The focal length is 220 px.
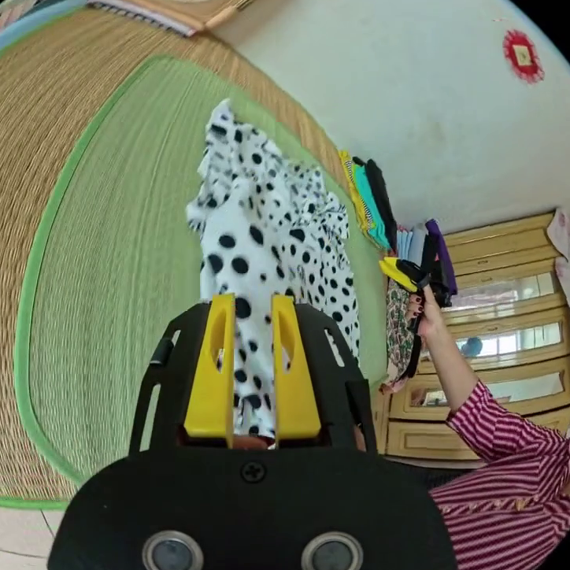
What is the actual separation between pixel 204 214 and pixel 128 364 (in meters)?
0.213

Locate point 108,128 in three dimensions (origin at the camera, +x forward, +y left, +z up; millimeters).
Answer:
(190, 222, 218)

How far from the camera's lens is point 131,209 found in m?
0.211

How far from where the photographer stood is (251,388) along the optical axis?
0.253 m

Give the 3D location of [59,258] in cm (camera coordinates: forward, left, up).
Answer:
(13.9, 21.3, 3.2)

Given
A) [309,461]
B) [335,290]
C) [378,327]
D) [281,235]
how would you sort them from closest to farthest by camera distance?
[309,461] < [281,235] < [335,290] < [378,327]

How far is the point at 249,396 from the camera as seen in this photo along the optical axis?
0.250 meters

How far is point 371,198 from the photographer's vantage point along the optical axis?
872mm

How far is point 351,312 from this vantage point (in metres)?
0.635

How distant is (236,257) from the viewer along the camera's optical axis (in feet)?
0.950

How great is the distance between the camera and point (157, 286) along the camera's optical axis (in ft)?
0.727

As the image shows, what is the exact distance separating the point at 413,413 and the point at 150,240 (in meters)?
2.128

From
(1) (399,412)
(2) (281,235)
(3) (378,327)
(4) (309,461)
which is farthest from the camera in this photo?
(1) (399,412)

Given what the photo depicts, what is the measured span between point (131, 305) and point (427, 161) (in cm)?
135.0

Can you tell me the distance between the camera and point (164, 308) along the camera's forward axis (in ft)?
0.731

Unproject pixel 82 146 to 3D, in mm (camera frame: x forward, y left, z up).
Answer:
(162, 233, 179)

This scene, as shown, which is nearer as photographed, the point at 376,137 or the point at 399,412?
the point at 376,137

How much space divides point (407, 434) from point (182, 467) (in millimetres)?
2266

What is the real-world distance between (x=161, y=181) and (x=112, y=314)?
0.606ft

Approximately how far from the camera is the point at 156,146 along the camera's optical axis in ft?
0.813

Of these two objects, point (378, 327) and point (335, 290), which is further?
point (378, 327)

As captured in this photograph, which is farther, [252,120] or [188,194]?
[252,120]

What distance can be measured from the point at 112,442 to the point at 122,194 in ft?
0.901
